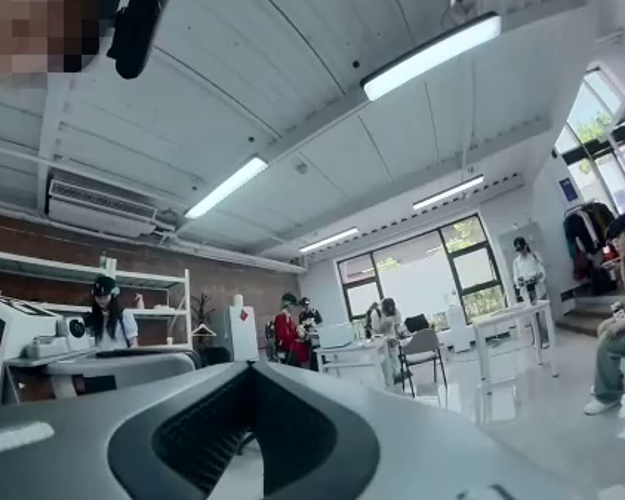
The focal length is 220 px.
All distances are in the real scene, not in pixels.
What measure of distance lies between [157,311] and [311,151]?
265.8 cm

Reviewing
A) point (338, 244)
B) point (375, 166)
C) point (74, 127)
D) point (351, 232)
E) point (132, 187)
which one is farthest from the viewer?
point (338, 244)

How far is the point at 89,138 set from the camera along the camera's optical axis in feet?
4.275

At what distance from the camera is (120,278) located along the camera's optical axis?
6.790 ft

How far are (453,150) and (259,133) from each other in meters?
2.735

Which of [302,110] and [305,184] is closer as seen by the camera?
[302,110]

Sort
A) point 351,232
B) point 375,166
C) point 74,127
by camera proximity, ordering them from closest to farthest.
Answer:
point 74,127 < point 375,166 < point 351,232

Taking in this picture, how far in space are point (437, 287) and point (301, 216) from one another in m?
3.383

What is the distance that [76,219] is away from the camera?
181.3cm

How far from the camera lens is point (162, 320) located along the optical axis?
8.988 ft

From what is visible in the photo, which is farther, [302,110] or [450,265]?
[450,265]

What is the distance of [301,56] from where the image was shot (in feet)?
4.693

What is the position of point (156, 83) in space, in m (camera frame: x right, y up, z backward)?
(-1.104, 1.313, -1.212)

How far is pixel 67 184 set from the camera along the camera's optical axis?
142.9 centimetres

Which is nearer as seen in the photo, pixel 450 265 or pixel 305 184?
pixel 305 184

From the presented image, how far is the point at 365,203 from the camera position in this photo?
3.683 metres

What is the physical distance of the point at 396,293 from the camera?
5258 millimetres

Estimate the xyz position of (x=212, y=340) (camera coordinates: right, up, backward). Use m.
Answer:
(-1.545, -1.481, -3.186)

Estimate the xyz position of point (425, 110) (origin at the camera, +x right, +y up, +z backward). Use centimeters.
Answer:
(129.6, 149.0, -222.8)

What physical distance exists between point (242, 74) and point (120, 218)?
7.195 ft

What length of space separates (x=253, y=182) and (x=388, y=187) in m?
2.086

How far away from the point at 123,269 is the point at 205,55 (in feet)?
9.441

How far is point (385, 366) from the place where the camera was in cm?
273.5
